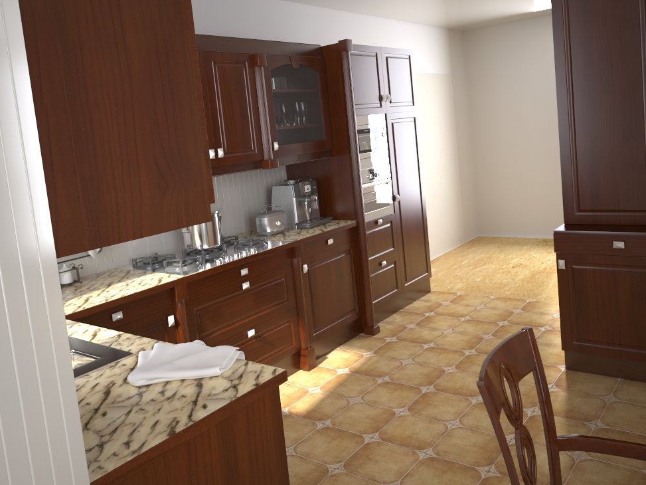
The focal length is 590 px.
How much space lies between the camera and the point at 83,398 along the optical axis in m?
1.58

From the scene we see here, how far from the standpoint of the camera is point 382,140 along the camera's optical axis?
171 inches

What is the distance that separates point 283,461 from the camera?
1646 mm

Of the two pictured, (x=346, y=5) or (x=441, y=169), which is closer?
(x=346, y=5)

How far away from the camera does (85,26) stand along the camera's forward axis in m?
1.14

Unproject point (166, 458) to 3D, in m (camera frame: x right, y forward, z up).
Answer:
(-0.34, 1.33, -0.47)

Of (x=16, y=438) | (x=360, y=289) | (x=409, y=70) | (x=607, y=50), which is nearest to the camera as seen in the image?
(x=16, y=438)

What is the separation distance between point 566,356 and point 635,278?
0.61 metres

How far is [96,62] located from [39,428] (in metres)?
0.69

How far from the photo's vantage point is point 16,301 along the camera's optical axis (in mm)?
928

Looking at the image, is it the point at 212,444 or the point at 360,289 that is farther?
the point at 360,289

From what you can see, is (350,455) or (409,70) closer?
(350,455)

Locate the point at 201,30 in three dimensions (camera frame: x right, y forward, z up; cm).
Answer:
(-78, 366, 136)

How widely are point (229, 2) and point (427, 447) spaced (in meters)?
2.97

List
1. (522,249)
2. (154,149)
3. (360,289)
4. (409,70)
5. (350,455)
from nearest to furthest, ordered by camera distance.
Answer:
(154,149) → (350,455) → (360,289) → (409,70) → (522,249)

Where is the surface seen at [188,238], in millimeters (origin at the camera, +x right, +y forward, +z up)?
(-757, 3301, 25)

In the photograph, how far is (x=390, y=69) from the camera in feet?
14.4

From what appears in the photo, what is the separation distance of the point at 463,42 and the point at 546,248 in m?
2.57

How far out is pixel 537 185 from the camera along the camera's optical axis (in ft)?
21.8

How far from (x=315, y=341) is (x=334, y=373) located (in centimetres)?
28

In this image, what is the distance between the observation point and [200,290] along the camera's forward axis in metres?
3.01

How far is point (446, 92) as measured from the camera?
644cm

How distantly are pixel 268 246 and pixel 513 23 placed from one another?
15.0 feet
